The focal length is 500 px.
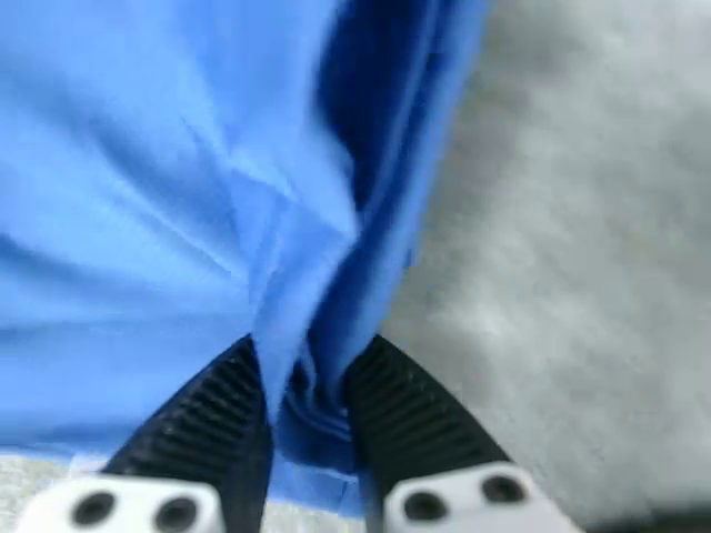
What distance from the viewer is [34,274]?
118 mm

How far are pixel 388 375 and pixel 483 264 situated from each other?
1.31 inches

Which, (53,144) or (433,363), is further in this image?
(433,363)

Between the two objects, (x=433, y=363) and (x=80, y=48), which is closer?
(x=80, y=48)

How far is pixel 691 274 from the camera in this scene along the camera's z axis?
10.9 cm

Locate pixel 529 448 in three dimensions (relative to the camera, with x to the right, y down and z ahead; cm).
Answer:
(5.2, 5.5, 14.7)

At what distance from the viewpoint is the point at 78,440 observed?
0.487 ft

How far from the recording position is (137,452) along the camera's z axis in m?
0.080

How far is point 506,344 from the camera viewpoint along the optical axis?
0.126 m

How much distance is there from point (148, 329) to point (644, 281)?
116 millimetres

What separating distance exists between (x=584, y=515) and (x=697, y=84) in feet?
0.447

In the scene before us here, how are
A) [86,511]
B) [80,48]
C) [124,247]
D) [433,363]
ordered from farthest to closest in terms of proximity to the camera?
[433,363], [124,247], [80,48], [86,511]

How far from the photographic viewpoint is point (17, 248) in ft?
0.382

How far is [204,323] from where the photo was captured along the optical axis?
12.3 centimetres

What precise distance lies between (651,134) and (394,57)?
0.050 metres

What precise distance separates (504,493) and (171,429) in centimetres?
5.5

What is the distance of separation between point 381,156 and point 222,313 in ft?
0.185

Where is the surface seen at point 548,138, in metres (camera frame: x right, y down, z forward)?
(0.038, -0.023, 0.096)

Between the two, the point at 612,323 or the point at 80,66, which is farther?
the point at 612,323

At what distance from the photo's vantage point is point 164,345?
0.417 feet

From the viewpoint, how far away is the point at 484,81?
0.091 meters

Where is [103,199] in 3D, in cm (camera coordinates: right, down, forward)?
(-5.2, -1.3, 10.7)

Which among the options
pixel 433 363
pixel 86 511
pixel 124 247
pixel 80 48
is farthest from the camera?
pixel 433 363
